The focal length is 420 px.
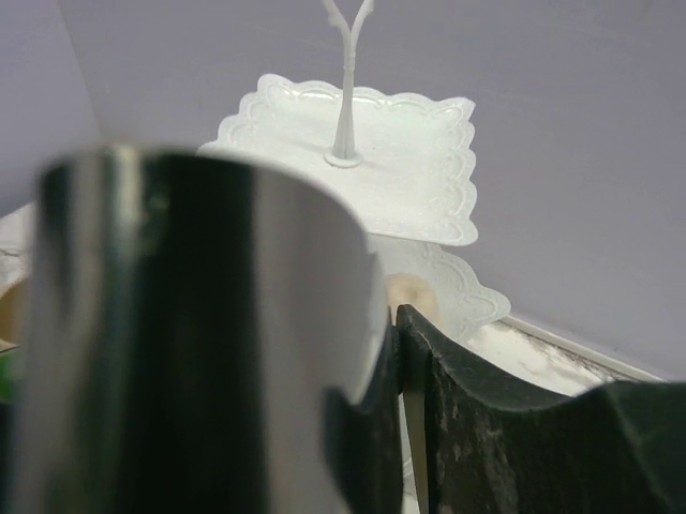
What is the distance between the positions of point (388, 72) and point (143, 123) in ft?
1.338

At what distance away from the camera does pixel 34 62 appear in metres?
0.554

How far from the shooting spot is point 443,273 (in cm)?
34.1

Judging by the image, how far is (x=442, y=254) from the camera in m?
0.349

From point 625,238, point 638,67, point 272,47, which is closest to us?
point 638,67

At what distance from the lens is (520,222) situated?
0.445 meters

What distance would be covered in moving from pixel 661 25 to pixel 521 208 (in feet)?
0.599

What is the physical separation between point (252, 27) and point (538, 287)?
0.432 m

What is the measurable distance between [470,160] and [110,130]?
2.113 feet

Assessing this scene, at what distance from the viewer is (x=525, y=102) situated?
1.231ft

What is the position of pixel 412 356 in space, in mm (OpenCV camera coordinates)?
(18, 27, 117)

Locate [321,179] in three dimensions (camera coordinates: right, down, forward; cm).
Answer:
(-1.4, -4.4, 22.9)

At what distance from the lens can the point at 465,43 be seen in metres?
0.370

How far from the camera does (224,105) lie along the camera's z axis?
0.536 m

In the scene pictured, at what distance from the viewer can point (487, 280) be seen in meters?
0.506

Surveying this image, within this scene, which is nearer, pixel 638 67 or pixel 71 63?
pixel 638 67

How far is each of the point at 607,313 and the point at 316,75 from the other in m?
0.411

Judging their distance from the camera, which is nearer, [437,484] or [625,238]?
[437,484]

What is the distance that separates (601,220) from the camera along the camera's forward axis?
405mm

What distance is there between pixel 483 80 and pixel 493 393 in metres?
0.373

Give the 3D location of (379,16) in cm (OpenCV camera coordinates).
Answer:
(3.1, -22.7, 38.9)

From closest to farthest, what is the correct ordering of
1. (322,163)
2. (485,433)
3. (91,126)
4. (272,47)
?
1. (485,433)
2. (322,163)
3. (272,47)
4. (91,126)

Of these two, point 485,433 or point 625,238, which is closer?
point 485,433
